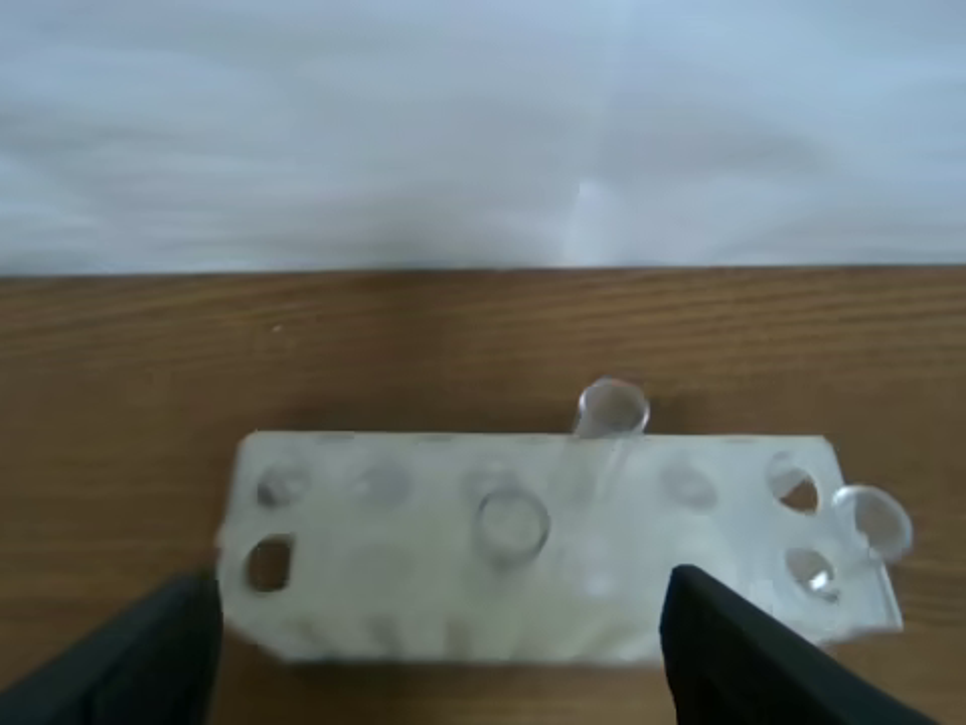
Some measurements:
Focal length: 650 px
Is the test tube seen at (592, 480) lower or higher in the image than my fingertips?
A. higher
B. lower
A. higher
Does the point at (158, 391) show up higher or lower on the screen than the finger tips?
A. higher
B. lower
A. higher
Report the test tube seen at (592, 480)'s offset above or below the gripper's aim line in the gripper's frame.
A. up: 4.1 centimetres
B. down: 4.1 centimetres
B. down: 4.1 centimetres
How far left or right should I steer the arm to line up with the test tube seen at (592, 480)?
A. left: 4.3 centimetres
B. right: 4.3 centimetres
B. right: 4.3 centimetres
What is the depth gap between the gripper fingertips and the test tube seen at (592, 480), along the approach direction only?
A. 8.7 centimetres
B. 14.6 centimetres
A. 8.7 centimetres
